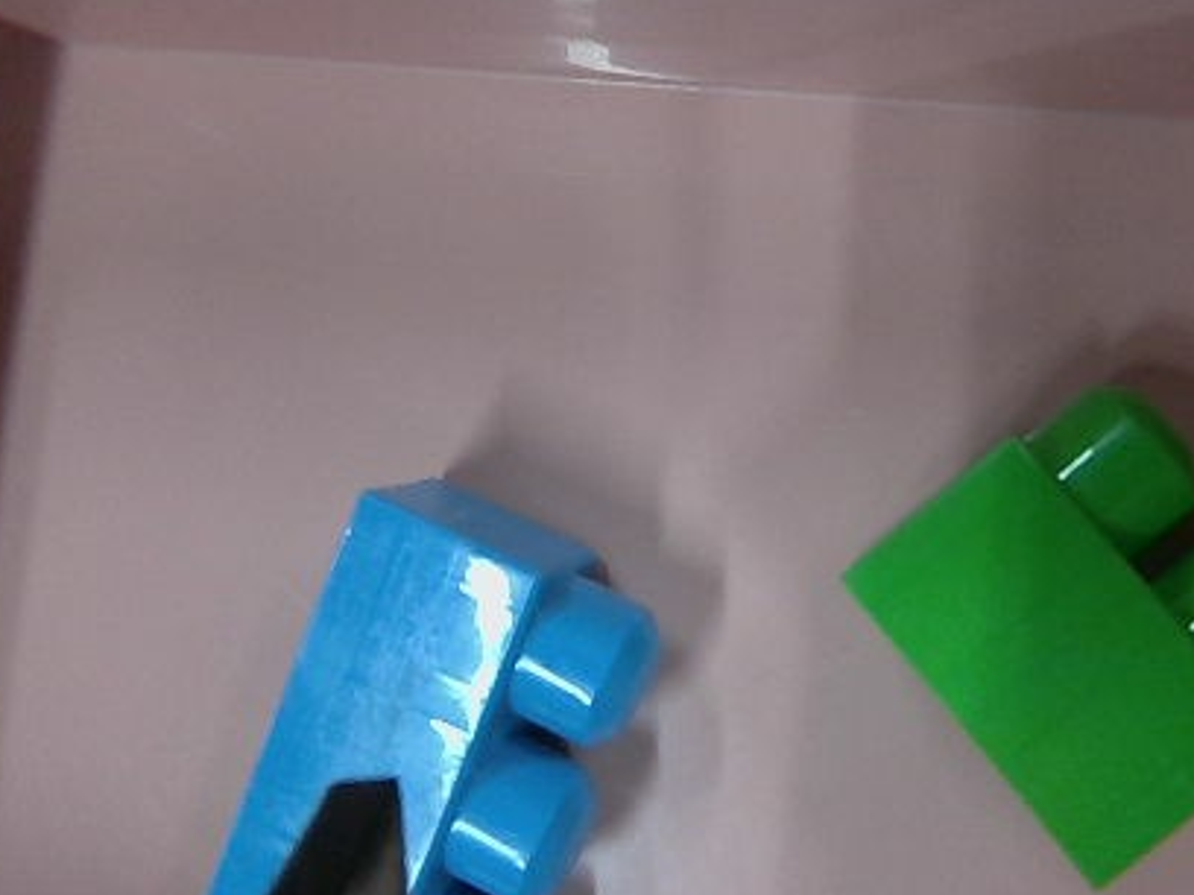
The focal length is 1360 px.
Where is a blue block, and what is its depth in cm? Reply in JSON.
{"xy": [466, 647], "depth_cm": 23.7}
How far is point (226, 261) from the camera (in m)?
0.294
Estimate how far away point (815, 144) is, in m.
0.267
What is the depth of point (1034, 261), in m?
0.255
